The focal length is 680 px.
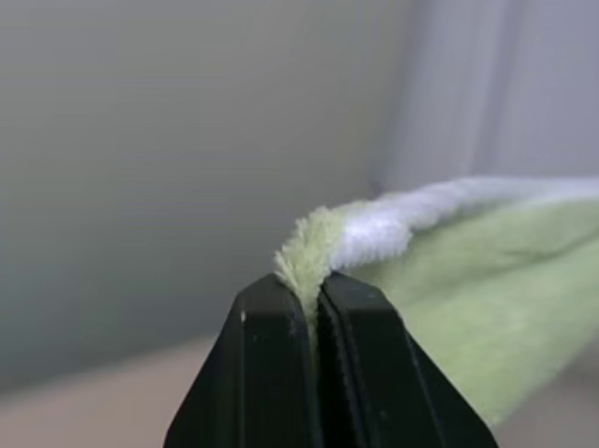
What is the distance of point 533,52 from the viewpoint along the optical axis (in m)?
0.83

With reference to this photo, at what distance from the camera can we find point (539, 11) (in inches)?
32.55

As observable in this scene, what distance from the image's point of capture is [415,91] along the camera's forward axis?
3.028ft

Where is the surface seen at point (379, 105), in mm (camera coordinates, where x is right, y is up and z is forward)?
(102, 156, 906)

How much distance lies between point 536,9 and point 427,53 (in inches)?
5.52

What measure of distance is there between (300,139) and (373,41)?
0.16 m

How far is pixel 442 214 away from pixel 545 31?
2.555 feet

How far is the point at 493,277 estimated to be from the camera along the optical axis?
0.14 meters

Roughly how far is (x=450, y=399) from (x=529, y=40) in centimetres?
84.0

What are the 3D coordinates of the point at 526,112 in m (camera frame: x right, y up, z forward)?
(0.271, 0.135, 0.847)

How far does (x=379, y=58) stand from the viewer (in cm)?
87.5

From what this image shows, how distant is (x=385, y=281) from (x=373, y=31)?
77.7cm

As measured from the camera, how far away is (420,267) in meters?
0.12

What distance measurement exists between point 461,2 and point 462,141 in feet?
0.57

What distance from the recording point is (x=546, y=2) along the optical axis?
2.697ft

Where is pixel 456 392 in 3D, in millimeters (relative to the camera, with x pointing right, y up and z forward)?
(16, -18, 71)

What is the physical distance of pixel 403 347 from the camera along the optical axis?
0.244ft

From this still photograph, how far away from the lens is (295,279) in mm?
93
